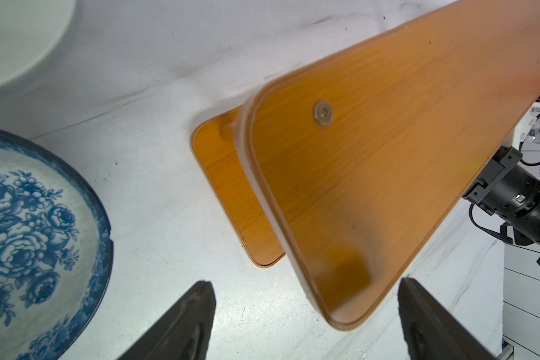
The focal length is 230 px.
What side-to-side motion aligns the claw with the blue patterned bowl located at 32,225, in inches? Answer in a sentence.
To be in line with the blue patterned bowl located at 32,225, the fingertips should slide 6.2 inches left.
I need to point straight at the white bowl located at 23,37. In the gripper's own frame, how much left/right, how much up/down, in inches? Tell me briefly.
Go 6.5 inches left and 3.3 inches up.
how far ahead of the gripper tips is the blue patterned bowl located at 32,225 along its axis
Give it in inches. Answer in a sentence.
Measured along the approach axis, the fingertips are short of the blue patterned bowl located at 32,225 by 1.7 inches.
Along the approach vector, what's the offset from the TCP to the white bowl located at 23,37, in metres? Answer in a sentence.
The approach-axis offset between the TCP and the white bowl located at 23,37 is 0.093 metres.
